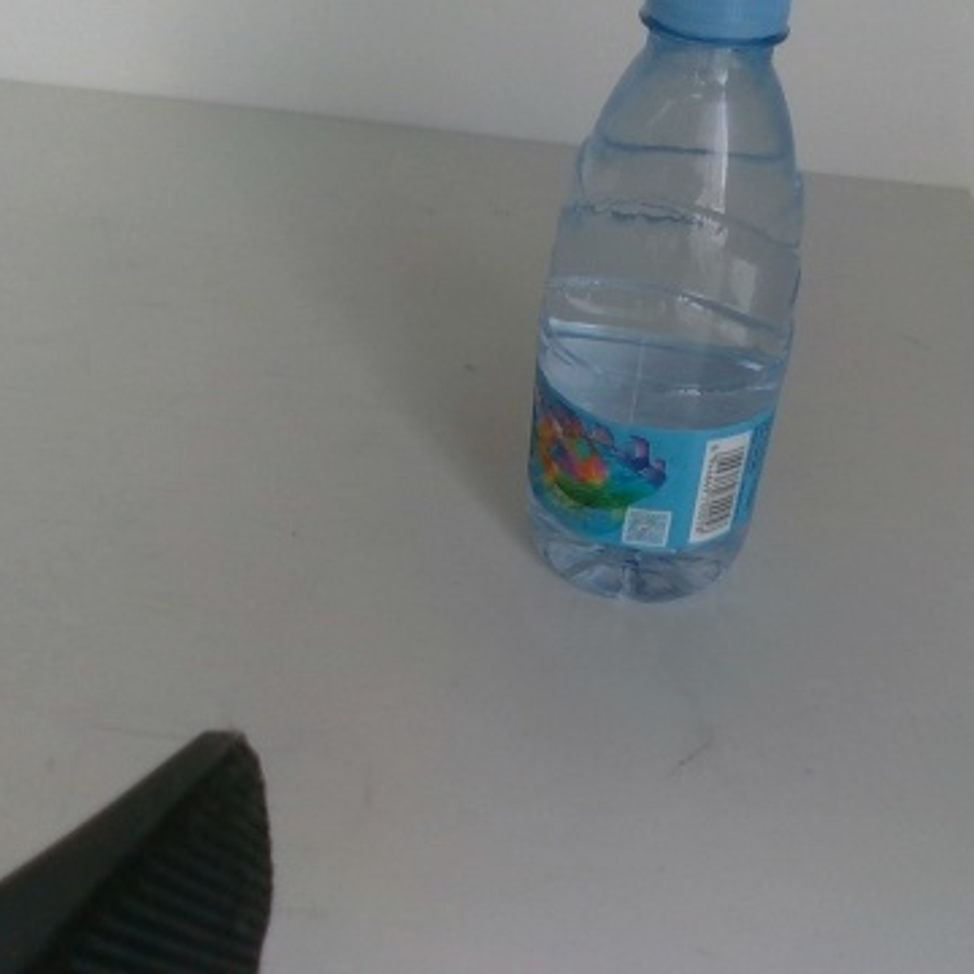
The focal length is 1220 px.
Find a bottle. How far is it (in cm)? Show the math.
Position in the image: (680, 220)
Opposite edges: (547, 282), (792, 309)
Span in the image = √((792 - 547)² + (309 - 282)²) = 246 px
Actual span ≈ 6.1 cm
Depth = focal length × actual span / span in the image = 1220 × 6.1 / 246 = 30.3 cm
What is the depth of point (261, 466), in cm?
37.4
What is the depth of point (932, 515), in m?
0.39
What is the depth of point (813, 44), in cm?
56.9
